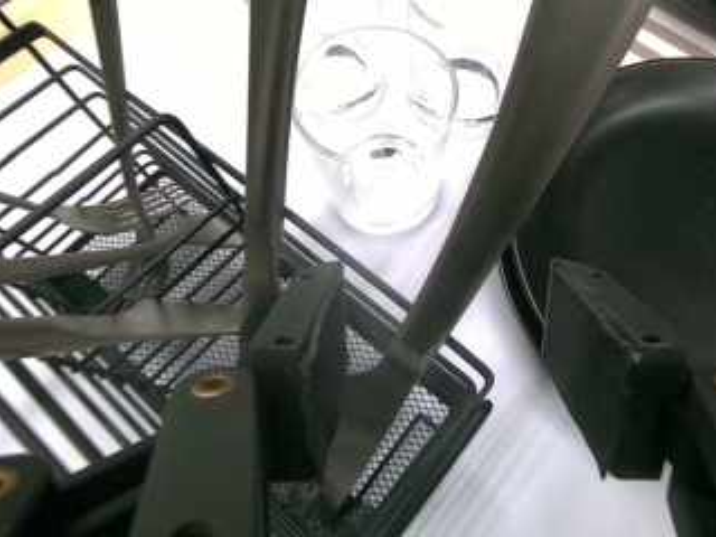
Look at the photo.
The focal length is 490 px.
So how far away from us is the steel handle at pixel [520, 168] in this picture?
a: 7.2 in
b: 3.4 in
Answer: b
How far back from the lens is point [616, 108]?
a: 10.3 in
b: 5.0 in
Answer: a
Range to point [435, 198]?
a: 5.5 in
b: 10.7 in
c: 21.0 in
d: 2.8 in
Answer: b
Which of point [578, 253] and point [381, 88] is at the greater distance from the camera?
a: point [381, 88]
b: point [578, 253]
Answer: a
